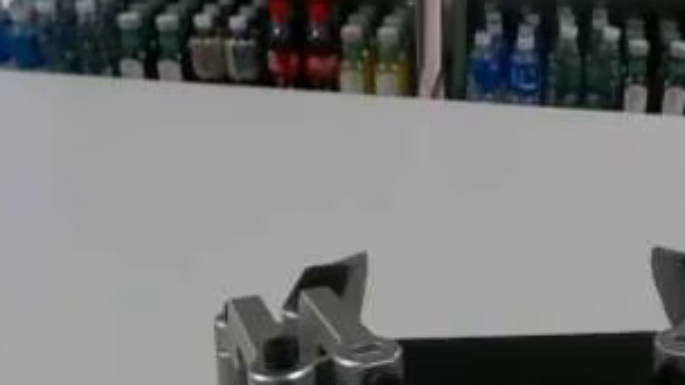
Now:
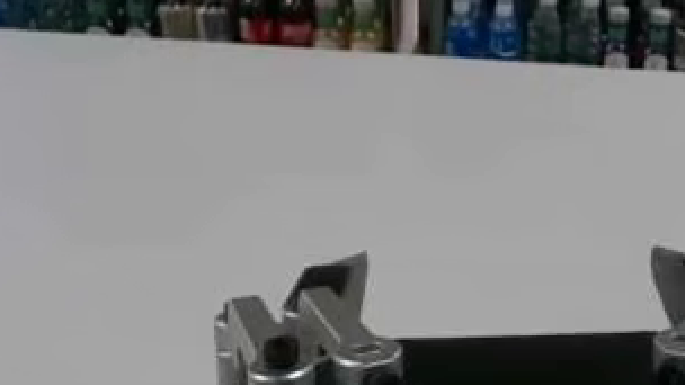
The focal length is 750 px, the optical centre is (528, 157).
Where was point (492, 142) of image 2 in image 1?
[518, 185]
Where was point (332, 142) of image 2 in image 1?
[364, 185]
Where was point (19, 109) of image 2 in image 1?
[68, 150]
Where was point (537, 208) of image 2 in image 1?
[562, 251]
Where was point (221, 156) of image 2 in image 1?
[260, 198]
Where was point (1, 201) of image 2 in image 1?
[54, 241]
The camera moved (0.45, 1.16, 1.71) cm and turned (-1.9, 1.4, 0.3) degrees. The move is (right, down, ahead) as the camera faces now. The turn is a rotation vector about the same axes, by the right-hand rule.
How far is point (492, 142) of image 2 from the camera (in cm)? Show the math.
Same point in image 1: (518, 185)
Lens distortion: small
Corrected for the turn = (518, 185) rotated by (1.9, -1.4, -0.3) degrees = (500, 160)
Disparity in y = 160 - 142 = 18 px
Pixels from centre = 160 - 157 = 3 px
Depth = (focal length * move down - pixels from centre * move ahead) / disparity = (750 * 1.16 - 3 * 1.71) / 18 = (870 - 5.13) / 18 = 864.87 / 18 = 48.0 cm
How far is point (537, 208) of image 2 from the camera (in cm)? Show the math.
Same point in image 1: (562, 251)
Lens distortion: small
Corrected for the turn = (562, 251) rotated by (1.9, -1.4, -0.3) degrees = (544, 226)
Disparity in y = 226 - 208 = 18 px
Pixels from centre = 226 - 157 = 69 px
Depth = (focal length * move down - pixels from centre * move ahead) / disparity = (750 * 1.16 - 69 * 1.71) / 18 = (870 - 117.99) / 18 = 752.01 / 18 = 41.8 cm
